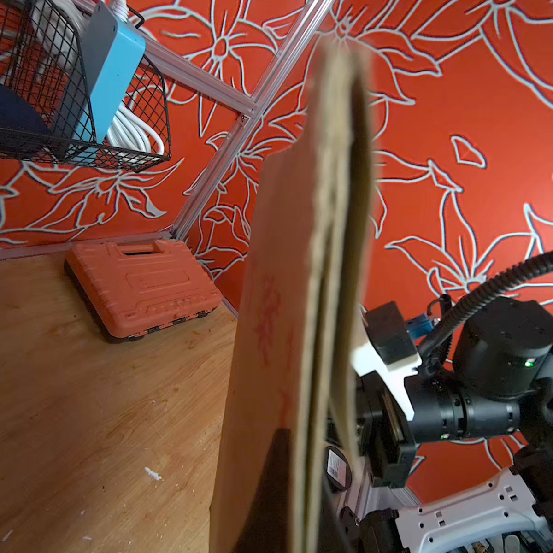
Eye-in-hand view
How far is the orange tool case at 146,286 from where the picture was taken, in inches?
23.8 in
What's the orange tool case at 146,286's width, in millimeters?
256 mm
